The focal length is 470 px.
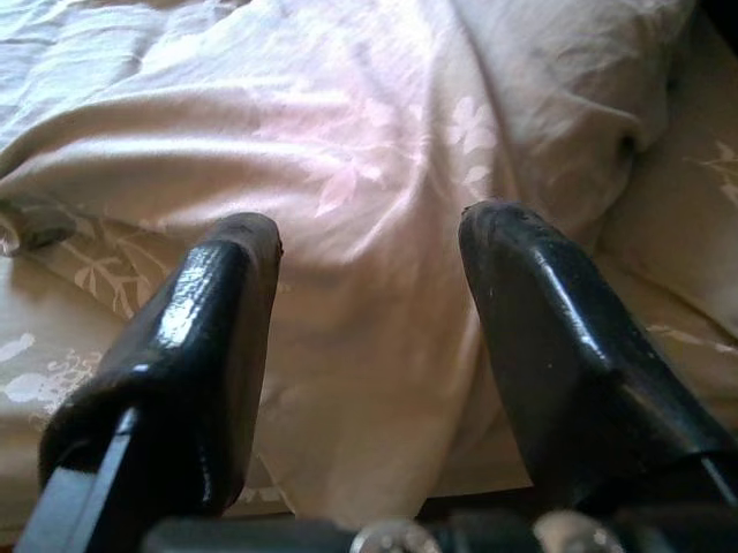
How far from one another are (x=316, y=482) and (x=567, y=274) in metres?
0.261

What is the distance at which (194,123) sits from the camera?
282mm

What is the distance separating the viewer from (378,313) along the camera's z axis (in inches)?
8.54

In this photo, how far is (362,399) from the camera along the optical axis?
0.815ft

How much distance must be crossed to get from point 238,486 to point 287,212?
17.8 centimetres

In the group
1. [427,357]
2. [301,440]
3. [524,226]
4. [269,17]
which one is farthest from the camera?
[269,17]

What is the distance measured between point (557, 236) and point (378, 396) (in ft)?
0.606

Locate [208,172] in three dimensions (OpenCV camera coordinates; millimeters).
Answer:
(-90, -57, 263)

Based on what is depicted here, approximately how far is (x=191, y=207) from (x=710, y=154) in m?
0.398

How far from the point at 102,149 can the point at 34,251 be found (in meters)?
0.155

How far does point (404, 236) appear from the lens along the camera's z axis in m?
0.209

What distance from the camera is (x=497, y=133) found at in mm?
223

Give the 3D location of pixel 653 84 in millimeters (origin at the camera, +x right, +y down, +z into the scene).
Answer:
(182, -120, 292)

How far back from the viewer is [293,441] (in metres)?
0.281

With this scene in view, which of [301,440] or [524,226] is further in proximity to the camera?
[301,440]

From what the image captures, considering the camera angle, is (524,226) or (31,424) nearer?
(524,226)

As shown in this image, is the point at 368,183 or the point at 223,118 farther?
the point at 223,118

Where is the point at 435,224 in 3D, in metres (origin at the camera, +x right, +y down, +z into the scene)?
(0.031, -0.022, 0.209)

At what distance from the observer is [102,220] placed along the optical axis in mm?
357

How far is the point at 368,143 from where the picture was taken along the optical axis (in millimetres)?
243

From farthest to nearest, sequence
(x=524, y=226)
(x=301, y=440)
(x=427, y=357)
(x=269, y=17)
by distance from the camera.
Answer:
(x=269, y=17), (x=301, y=440), (x=427, y=357), (x=524, y=226)

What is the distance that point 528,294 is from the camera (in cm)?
6.8

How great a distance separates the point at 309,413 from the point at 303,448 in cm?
2.8
